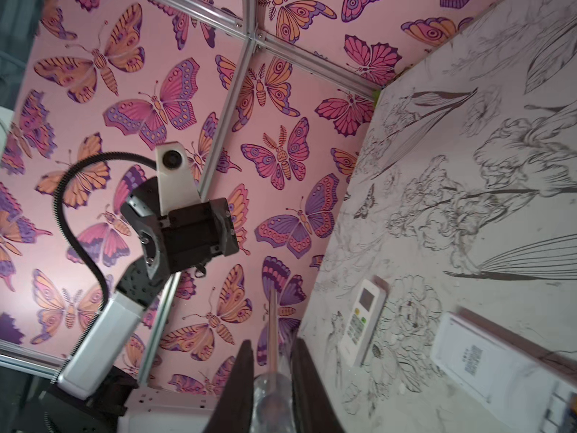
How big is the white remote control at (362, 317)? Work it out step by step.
True size: about 13.3 cm
Edge pixels: (346, 362), (375, 285)
Apparent size = sqrt((375 - 346)^2 + (362 - 285)^2) = 82 px
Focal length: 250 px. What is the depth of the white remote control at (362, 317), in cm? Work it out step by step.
Depth = focal length * true size / apparent size = 250 * 13.3 / 82 = 40.5 cm
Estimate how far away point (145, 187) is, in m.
0.36
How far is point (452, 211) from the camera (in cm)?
32.6
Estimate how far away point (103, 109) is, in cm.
68.7
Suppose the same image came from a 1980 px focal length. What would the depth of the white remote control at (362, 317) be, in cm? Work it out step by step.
Depth = focal length * true size / apparent size = 1980 * 13.3 / 82 = 321.1 cm
